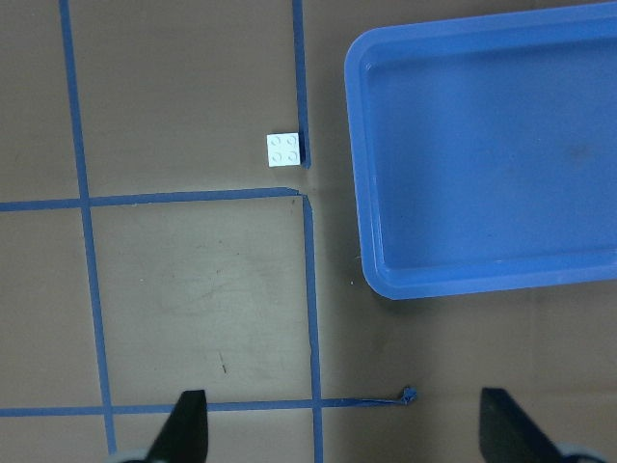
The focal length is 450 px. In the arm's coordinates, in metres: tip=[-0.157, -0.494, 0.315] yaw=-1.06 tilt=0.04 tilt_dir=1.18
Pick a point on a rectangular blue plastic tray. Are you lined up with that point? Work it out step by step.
Rectangular blue plastic tray: at (483, 118)
Where the gripper would land: (331, 260)
Gap right in the picture: about 0.158 m
Gap up in the picture: about 0.147 m
Picture right, in the arm's axes = (cos(yaw), sin(yaw)) = (cos(-1.06), sin(-1.06)) = (0.489, -0.872)
Picture up, in the arm's axes = (-sin(yaw), cos(yaw)) = (0.872, 0.489)
Move = gap right * picture right + gap up * picture up = 0.158 * (0.489, -0.872) + 0.147 * (0.872, 0.489) = (0.205, -0.066) m
Goal = tip + move = (-0.157, -0.494) + (0.205, -0.066) = (0.048, -0.560) m
Length of the move = sqrt(0.205^2 + (-0.066)^2) = 0.215 m
Lined up (within 0.02 m)? 0.215 >= 0.02, so no
